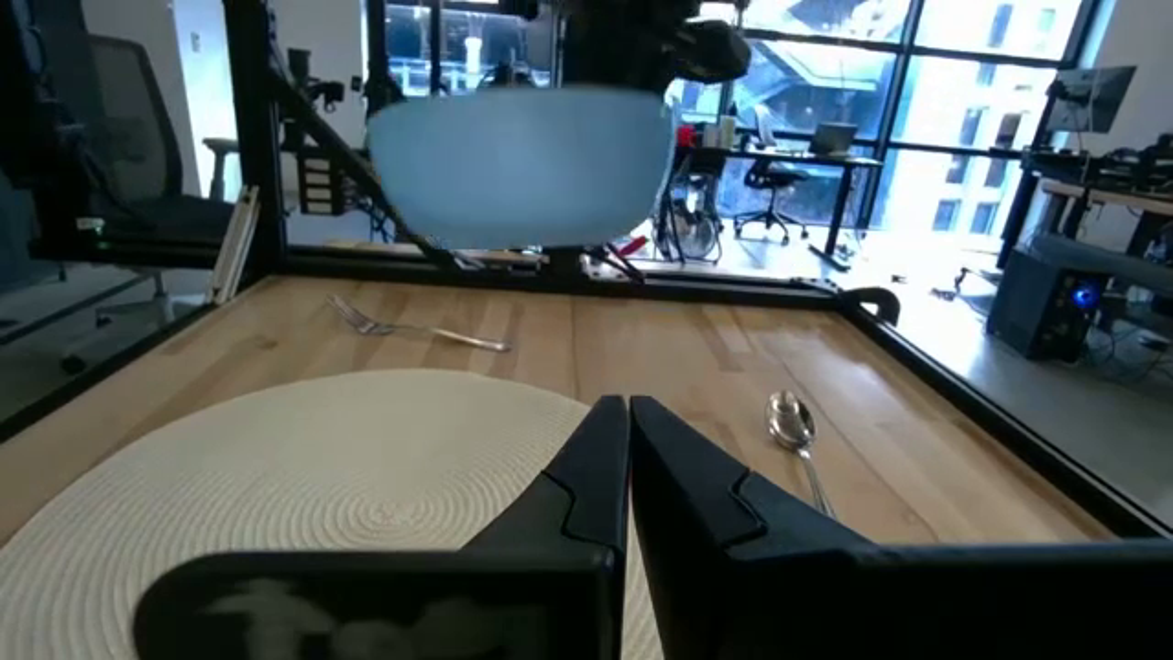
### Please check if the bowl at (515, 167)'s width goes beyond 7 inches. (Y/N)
N

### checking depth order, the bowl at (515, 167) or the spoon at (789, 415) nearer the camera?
The bowl

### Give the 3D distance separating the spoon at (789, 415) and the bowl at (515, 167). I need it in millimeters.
310 millimeters

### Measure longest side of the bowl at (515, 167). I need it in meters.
0.147 meters

